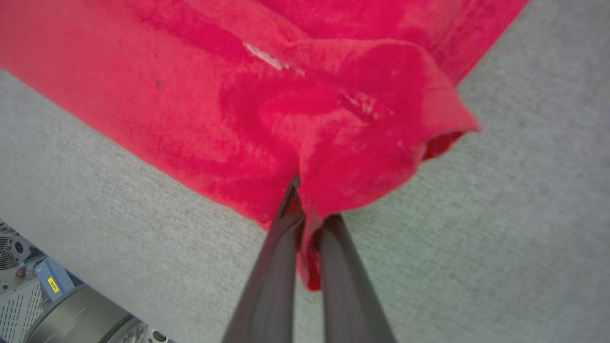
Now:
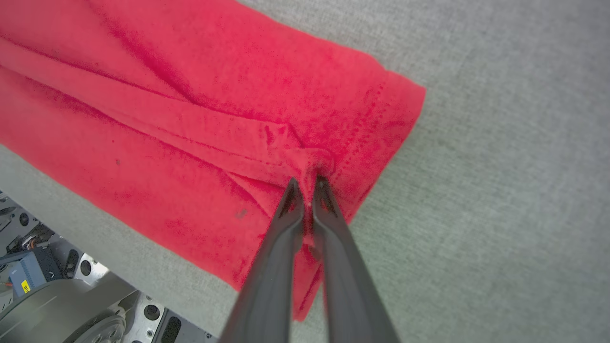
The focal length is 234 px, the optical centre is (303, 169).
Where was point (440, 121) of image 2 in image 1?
[453, 258]
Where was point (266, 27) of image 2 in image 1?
[283, 158]
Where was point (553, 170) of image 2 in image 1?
[554, 304]
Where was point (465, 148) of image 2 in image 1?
[475, 282]
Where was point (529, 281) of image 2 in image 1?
out of view
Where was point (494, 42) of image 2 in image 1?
[521, 187]
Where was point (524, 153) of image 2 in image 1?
[531, 290]
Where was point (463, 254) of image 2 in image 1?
out of view
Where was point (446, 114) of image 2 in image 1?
[461, 252]
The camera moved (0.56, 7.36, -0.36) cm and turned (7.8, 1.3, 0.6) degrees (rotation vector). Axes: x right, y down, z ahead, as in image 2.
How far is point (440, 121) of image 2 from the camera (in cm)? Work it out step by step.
In image 1: (453, 258)
Lens distortion: small
Corrected for the turn = (453, 258) rotated by (-7.8, -1.3, -0.6) degrees = (456, 293)
Disparity in y = 293 − 121 = 172 px
Pixels from centre = 293 − 169 = 124 px
Depth = (focal length × move down − pixels from centre × move ahead) ÷ disparity = (234 × 7.36 − 124 × (-0.36)) ÷ 172 = (1722.24 − (-44.64)) ÷ 172 = 1766.88 ÷ 172 = 10.3 cm
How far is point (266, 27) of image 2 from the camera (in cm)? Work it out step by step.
In image 1: (283, 158)
Lens distortion: small
Corrected for the turn = (283, 158) rotated by (-7.8, -1.3, -0.6) degrees = (278, 190)
Disparity in y = 190 − 27 = 163 px
Pixels from centre = 190 − 169 = 21 px
Depth = (focal length × move down − pixels from centre × move ahead) ÷ disparity = (234 × 7.36 − 21 × (-0.36)) ÷ 163 = (1722.24 − (-7.56)) ÷ 163 = 1729.8 ÷ 163 = 10.6 cm
